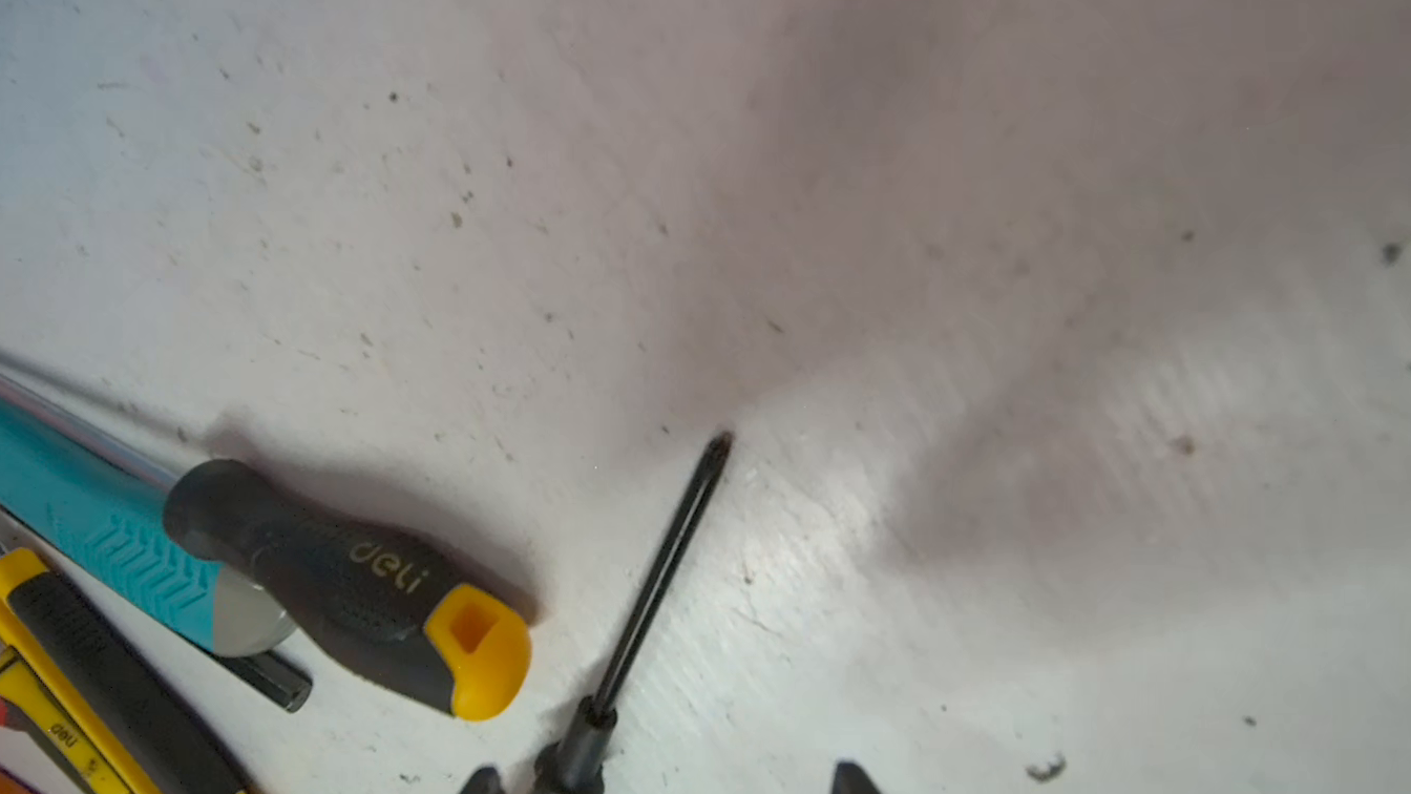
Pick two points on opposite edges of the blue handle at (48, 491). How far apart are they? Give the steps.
Real span ~ 2.6 cm
Edges: (26, 524), (81, 446)
Span in pixels = sqrt((81 - 26)**2 + (524 - 446)**2) = 95 px
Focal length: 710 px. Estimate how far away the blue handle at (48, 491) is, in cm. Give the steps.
Depth = focal length * real span / span in pixels = 710 * 2.6 / 95 = 19.4 cm
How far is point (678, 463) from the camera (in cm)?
12.4
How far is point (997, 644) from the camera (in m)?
0.114
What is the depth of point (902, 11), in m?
0.088
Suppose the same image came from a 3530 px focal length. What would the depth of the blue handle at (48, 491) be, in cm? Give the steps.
Depth = focal length * real span / span in pixels = 3530 * 2.6 / 95 = 96.6 cm
